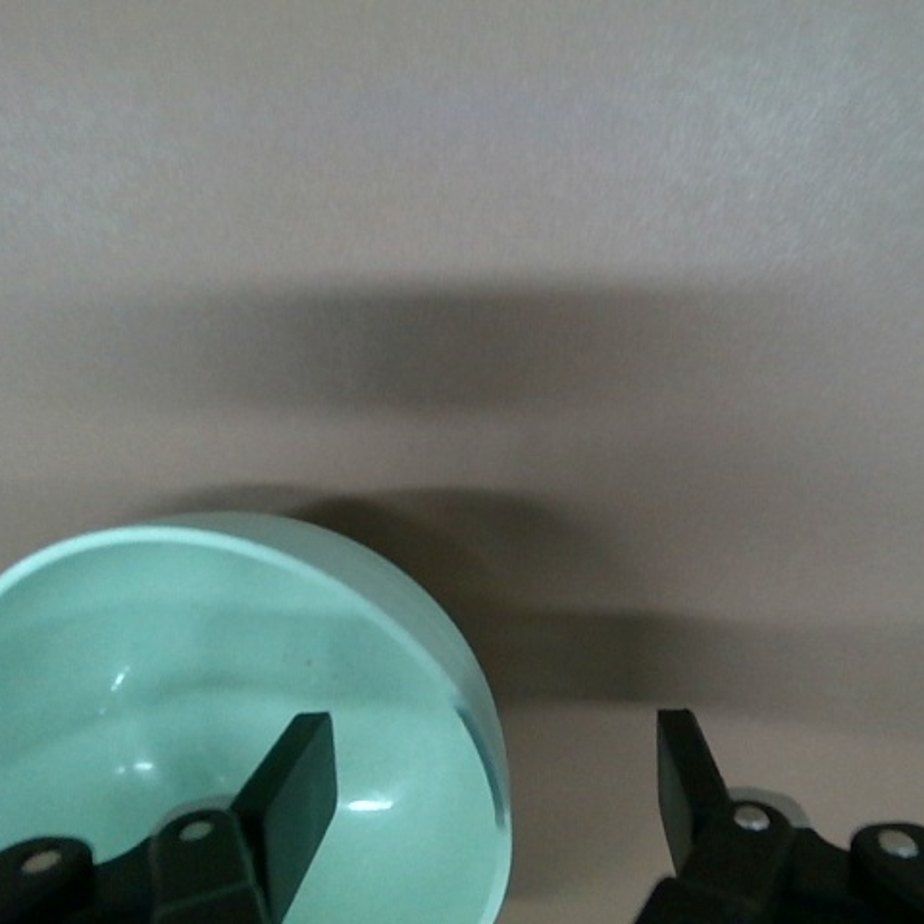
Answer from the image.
Align with the green bowl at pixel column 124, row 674: left or right? -> left
How much more forward travel do the fingers need to be level with the green bowl (cm)? Leave out the unit. -> 4.4
